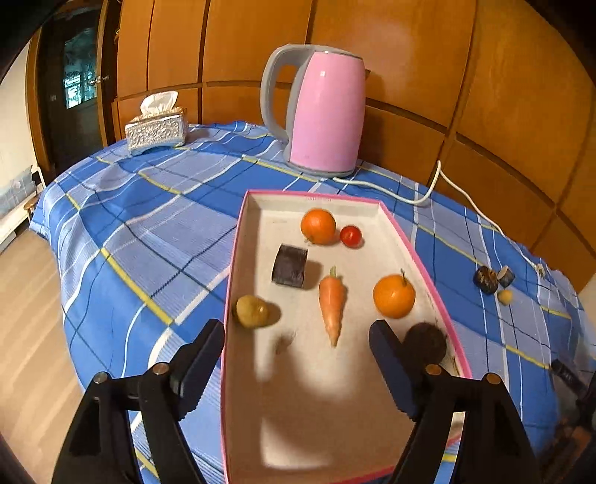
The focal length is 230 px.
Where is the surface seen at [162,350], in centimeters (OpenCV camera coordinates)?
(-10.9, 7.5, 15.3)

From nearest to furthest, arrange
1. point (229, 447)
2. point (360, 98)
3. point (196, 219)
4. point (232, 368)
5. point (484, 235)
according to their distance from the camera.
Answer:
point (229, 447) < point (232, 368) < point (196, 219) < point (360, 98) < point (484, 235)

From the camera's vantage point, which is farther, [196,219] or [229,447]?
[196,219]

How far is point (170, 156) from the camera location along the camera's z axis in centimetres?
43.9

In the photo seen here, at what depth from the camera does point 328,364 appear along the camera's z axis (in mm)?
161

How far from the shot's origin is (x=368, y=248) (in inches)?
10.45

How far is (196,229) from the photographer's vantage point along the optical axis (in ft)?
0.85

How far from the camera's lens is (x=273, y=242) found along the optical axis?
0.25m

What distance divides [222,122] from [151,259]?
24.60 inches

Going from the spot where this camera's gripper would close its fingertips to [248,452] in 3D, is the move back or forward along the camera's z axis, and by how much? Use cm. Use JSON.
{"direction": "back", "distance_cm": 2.4}

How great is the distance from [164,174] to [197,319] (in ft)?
1.11

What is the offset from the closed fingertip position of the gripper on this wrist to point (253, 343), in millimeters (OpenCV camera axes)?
(-33, 30, 37)

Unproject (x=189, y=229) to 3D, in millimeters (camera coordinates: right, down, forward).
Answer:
(-131, -37, 259)

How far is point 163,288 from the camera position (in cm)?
19.1

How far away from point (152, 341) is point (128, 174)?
1.317 feet

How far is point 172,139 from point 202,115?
0.841 feet

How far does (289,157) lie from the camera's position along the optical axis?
392 millimetres

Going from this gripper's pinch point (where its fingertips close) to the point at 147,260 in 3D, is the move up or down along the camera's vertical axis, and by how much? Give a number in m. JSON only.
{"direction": "up", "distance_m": 0.033}

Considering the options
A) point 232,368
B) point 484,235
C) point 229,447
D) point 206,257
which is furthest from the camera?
point 484,235

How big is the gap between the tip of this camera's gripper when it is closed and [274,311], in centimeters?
6.3

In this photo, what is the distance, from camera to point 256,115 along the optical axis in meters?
0.58

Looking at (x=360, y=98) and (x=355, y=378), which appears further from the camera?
(x=360, y=98)

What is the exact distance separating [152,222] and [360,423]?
32.0 cm

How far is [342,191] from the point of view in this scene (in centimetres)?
35.8

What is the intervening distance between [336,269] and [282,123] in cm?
49.6

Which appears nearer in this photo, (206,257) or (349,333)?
(349,333)

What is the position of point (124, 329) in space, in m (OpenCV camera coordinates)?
(-0.164, 0.067, 0.165)
